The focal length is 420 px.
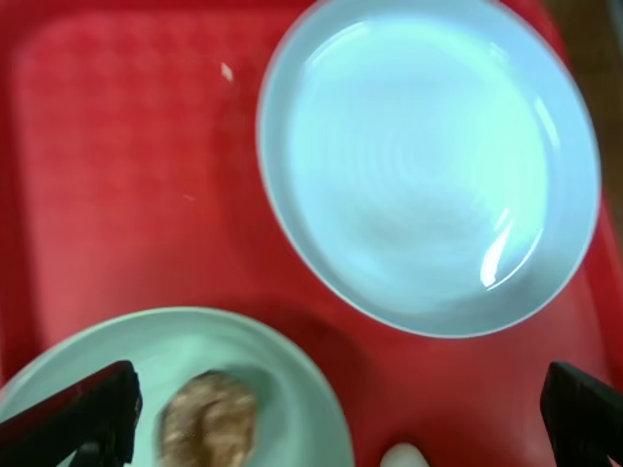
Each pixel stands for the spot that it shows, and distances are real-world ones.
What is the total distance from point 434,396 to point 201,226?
0.137m

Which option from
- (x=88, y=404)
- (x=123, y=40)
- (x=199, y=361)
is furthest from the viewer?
(x=123, y=40)

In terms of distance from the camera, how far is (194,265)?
0.192m

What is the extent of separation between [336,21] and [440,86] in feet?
0.217

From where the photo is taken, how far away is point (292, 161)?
202 millimetres

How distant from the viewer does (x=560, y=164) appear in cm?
22.8

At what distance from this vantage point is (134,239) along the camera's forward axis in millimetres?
189

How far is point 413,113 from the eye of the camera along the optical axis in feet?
0.727

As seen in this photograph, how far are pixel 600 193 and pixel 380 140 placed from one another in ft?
0.421

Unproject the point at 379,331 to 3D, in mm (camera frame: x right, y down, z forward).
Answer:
(33, 47, 202)

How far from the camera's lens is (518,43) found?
0.752 feet

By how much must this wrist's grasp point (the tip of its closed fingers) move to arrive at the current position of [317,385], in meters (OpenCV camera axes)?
(-0.004, 0.022, 0.060)

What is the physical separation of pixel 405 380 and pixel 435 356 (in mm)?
20

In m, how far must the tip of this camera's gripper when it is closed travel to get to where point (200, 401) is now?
0.082

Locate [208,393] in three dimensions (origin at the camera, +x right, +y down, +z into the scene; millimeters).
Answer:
(-37, 59, 157)

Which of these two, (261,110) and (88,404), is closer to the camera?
(88,404)

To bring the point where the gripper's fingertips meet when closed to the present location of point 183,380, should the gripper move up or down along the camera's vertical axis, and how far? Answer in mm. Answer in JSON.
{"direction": "down", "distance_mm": 27}

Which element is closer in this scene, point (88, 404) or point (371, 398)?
point (88, 404)

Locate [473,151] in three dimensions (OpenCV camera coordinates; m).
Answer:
(0.089, -0.045, 0.225)

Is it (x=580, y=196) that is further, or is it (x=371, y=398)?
(x=580, y=196)

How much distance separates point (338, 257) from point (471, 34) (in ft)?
0.498

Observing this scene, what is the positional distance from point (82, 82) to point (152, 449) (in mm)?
161

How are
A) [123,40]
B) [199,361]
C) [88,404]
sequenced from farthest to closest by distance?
1. [123,40]
2. [199,361]
3. [88,404]

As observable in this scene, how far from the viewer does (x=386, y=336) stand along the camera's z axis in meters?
0.202

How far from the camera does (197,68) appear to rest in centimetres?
20.7

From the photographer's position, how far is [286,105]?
0.201 meters

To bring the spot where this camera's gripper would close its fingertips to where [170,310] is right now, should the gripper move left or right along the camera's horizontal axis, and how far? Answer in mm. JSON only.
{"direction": "left", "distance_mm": 55}
